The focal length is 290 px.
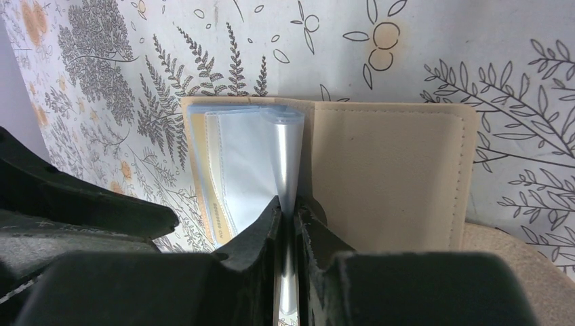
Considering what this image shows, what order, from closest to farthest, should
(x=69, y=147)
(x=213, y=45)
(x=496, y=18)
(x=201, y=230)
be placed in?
(x=496, y=18) → (x=213, y=45) → (x=201, y=230) → (x=69, y=147)

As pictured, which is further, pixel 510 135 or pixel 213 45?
pixel 213 45

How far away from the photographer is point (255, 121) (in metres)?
0.143

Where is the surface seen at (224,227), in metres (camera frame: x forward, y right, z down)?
(0.194, -0.044, 0.040)

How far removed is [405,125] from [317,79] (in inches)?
1.65

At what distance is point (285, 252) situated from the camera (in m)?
0.130

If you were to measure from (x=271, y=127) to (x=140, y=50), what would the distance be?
13.9 cm

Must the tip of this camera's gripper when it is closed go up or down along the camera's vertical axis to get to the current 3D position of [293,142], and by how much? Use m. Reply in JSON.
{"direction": "up", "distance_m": 0.028}

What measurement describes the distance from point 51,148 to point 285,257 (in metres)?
0.488

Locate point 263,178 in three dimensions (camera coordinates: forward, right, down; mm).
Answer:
(151, -14, 6)

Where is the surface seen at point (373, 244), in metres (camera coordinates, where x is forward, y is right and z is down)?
(0.124, 0.036, 0.033)

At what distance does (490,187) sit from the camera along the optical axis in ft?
0.316

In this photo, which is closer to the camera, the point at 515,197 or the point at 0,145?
the point at 515,197

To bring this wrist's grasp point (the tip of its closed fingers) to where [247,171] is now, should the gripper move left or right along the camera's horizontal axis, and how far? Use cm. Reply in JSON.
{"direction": "left", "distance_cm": 2.2}

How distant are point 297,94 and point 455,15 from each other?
6.6 cm

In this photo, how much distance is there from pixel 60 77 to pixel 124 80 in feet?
0.520

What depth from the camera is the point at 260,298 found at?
0.224 ft

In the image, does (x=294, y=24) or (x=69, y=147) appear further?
(x=69, y=147)

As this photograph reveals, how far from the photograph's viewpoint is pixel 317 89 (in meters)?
0.125

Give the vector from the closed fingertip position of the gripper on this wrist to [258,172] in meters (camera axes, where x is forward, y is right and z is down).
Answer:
(0.002, -0.015, -0.015)

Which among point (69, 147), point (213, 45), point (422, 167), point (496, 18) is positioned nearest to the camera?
point (496, 18)

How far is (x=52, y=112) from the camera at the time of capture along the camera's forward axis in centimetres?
38.2

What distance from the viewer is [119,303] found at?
0.099ft

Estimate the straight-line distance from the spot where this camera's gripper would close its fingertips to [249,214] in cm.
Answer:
3.0

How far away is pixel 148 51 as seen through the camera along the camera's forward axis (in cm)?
19.7

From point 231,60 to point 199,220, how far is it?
128 mm

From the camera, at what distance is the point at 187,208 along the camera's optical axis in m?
0.232
